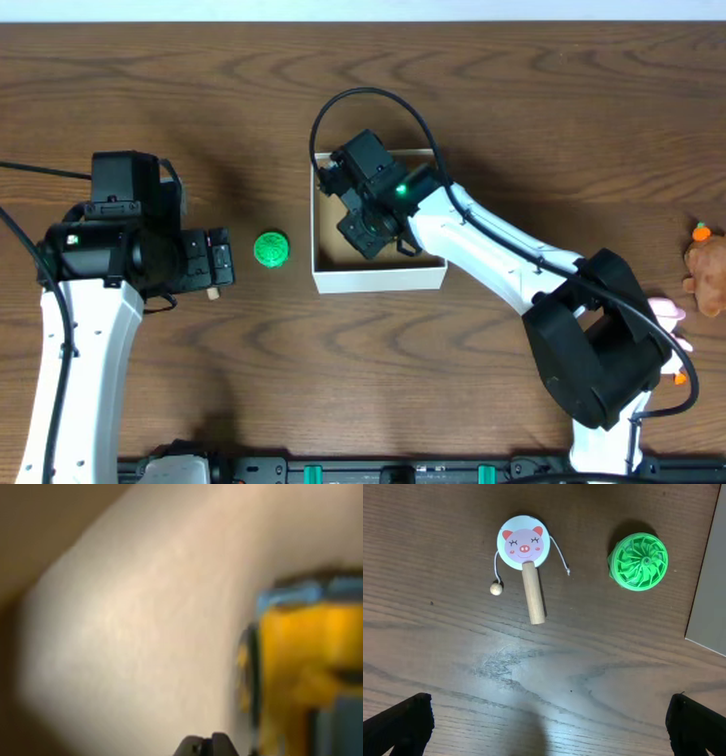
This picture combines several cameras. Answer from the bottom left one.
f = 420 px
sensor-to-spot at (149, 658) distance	15 centimeters
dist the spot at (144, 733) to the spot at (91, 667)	3 centimeters
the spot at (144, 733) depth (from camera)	15 centimeters
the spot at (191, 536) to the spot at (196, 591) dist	2 centimeters
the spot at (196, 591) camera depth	15 centimeters
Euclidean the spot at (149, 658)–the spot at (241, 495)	7 centimeters
